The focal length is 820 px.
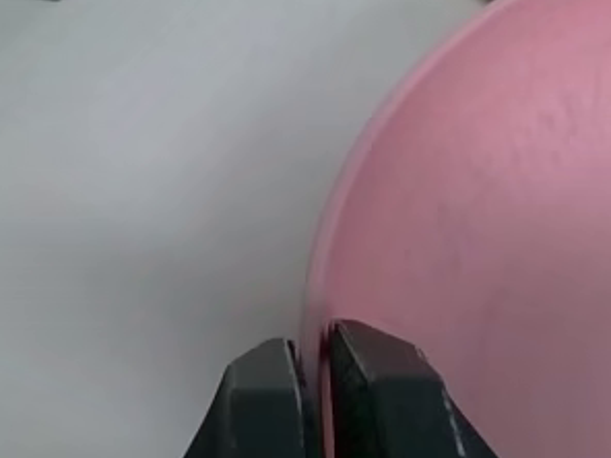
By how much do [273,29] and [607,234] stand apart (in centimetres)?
7.9

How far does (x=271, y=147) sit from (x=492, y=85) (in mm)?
41

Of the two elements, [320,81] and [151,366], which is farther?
[320,81]

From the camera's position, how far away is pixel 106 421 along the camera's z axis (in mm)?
122

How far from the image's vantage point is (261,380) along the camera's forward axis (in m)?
0.078

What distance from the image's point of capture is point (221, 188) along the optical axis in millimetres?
150

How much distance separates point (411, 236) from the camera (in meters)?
0.129

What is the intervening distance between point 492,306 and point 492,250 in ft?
0.033

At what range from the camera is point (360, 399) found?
78mm

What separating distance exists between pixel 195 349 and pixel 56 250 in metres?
0.032

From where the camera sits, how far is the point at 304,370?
95mm

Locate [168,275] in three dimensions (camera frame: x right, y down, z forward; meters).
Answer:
(-0.023, 0.008, 0.138)

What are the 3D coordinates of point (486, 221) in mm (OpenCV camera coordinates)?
(29, -1, 136)

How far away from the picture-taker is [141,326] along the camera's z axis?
0.132 metres

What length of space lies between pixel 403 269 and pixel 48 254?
61mm

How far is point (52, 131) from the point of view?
0.157 m

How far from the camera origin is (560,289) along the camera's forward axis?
13.2 centimetres

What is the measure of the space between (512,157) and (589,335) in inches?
1.30

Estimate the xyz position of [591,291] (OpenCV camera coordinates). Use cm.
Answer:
(4.5, 1.0, 13.2)
